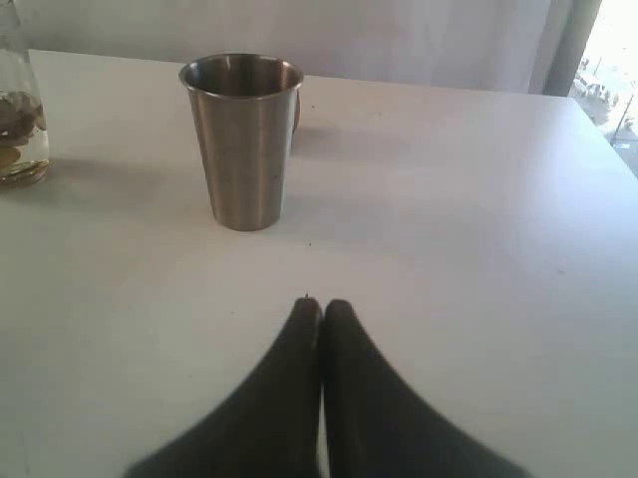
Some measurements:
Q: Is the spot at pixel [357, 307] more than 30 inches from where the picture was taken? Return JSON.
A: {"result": false}
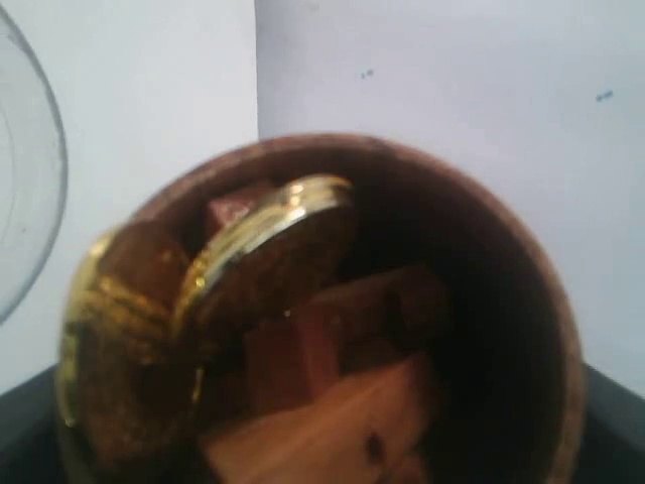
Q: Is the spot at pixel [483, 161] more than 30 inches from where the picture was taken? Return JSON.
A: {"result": false}
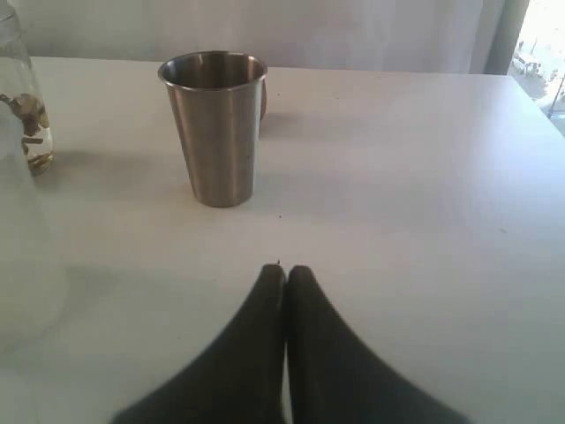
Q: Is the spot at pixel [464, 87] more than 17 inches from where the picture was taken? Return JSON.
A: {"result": true}
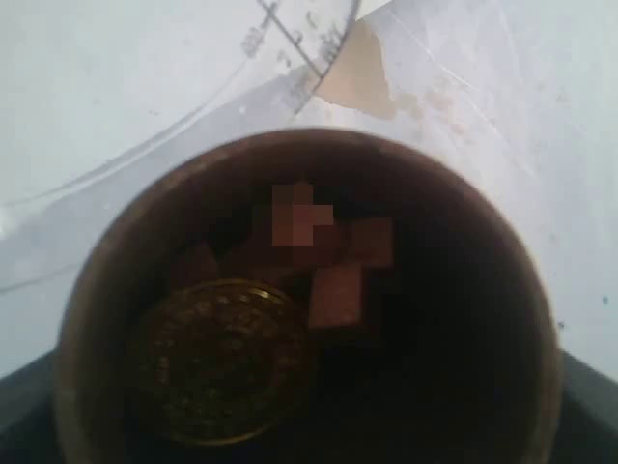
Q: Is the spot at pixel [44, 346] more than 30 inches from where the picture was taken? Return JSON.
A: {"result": false}
